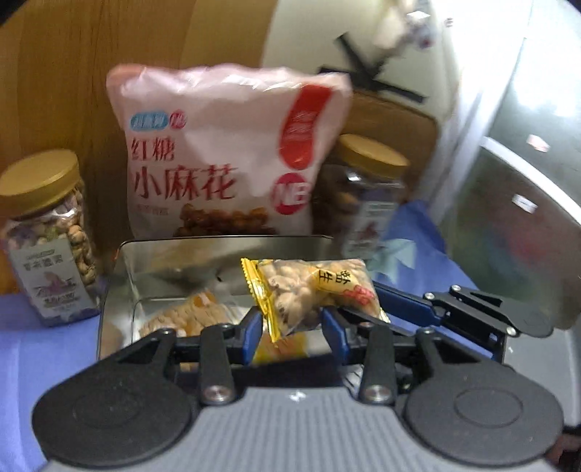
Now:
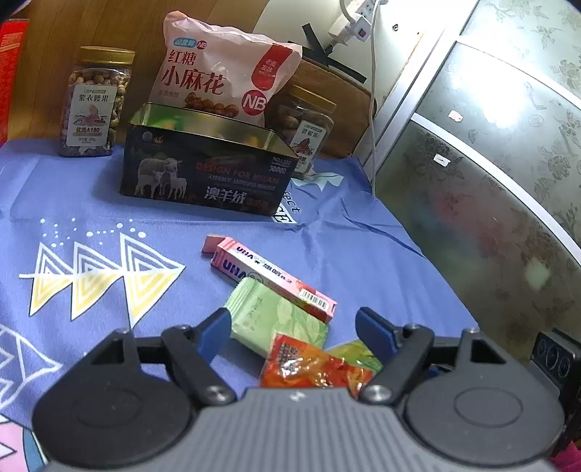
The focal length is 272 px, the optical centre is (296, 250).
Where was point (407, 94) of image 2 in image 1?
[474, 113]
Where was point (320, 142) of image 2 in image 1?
[390, 219]
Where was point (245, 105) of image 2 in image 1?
[278, 203]
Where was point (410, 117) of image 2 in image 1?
[482, 143]
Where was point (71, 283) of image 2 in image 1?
out of view
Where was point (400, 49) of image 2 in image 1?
[455, 50]
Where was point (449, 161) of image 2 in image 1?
[532, 203]
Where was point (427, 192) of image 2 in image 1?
[507, 243]
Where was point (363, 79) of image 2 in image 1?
[422, 99]
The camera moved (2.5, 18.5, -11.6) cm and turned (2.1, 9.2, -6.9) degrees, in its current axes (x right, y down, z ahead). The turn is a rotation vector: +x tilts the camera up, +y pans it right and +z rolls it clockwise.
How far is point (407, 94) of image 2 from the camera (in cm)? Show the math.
Same point in image 1: (474, 113)
Lens distortion: too large to triangulate
Depth ~ 57.8 cm
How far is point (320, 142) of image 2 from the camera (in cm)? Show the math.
Same point in image 1: (390, 219)
Lens distortion: too large to triangulate
Depth ~ 48.0 cm
